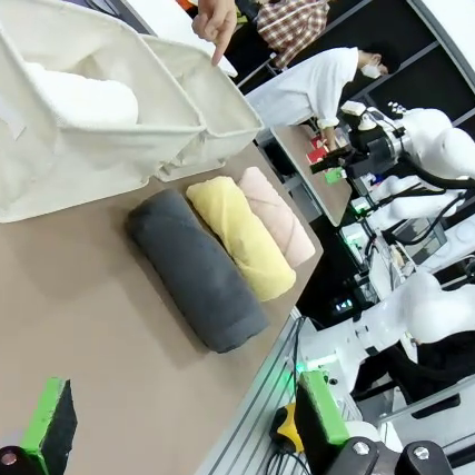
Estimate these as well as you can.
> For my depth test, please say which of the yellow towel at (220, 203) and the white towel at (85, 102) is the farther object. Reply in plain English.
The yellow towel, it's more distant.
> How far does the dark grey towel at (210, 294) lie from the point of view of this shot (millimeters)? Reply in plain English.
The depth is 466 millimetres.
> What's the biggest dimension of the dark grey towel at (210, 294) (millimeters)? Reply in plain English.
205 millimetres or so.
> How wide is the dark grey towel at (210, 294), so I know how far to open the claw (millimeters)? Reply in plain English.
It's about 84 millimetres across.
